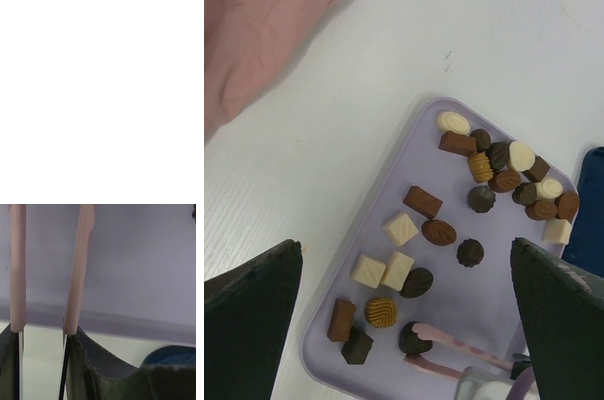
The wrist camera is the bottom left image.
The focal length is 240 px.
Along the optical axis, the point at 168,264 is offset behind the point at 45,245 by 1.3 inches.
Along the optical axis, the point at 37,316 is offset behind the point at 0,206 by 1.8 inches.
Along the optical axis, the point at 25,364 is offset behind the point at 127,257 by 1.6 inches.
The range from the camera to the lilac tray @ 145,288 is 7.2 inches.
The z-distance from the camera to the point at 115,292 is 7.0 inches.
